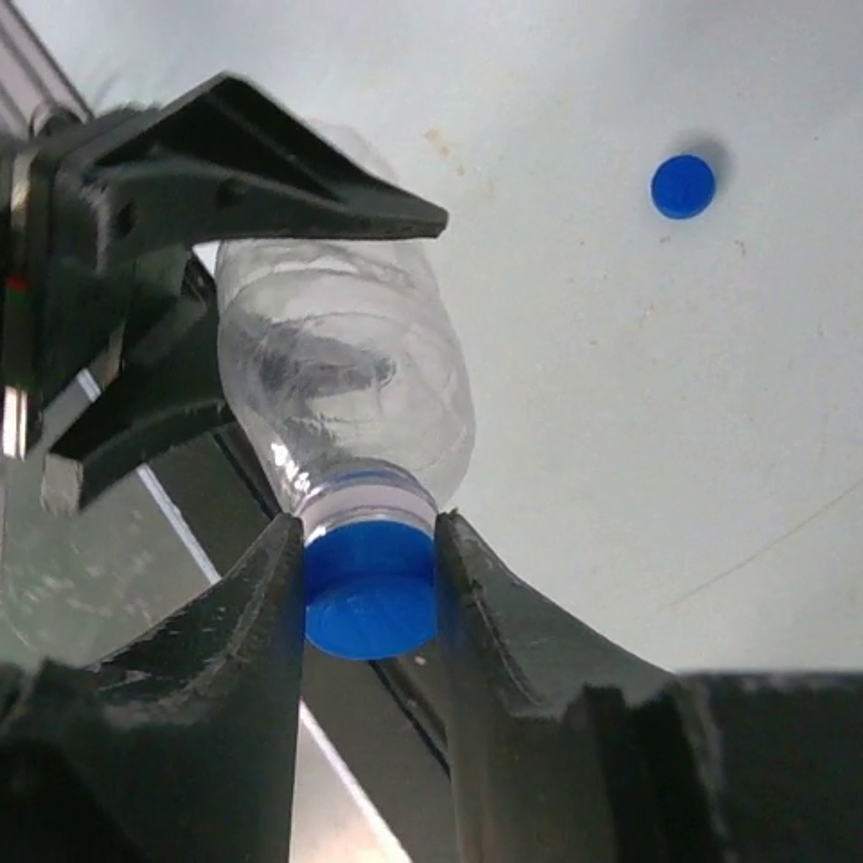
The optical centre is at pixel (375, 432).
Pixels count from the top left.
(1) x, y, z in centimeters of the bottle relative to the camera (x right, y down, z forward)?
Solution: (-0.7, -1.3, 17.7)
